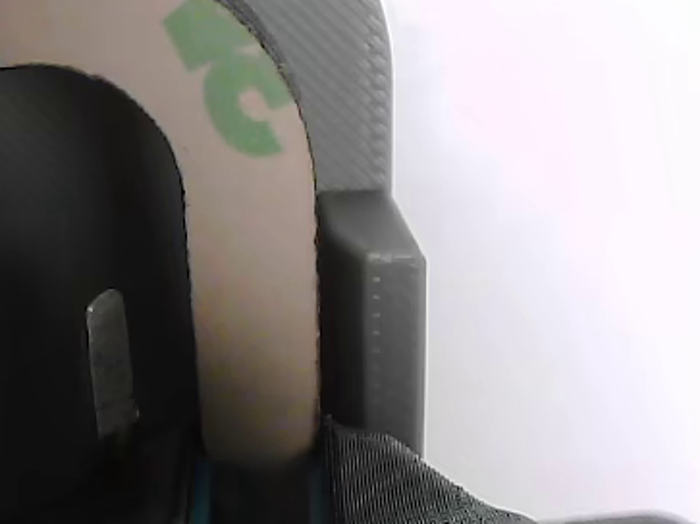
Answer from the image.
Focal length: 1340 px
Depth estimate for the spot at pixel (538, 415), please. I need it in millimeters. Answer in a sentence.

The spot at pixel (538, 415) has a depth from the camera of 224 millimeters.

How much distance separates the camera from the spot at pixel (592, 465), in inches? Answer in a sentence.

Relative to the camera, the spot at pixel (592, 465) sits at a depth of 9.0 inches.

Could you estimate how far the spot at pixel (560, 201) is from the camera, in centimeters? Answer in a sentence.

From the lens, the spot at pixel (560, 201) is about 21.2 centimeters away.

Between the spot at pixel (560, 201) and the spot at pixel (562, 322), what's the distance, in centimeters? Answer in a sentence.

The distance of the spot at pixel (560, 201) from the spot at pixel (562, 322) is about 2.1 centimeters.

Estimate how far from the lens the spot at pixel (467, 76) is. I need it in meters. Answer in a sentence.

The range from the camera to the spot at pixel (467, 76) is 0.203 meters.

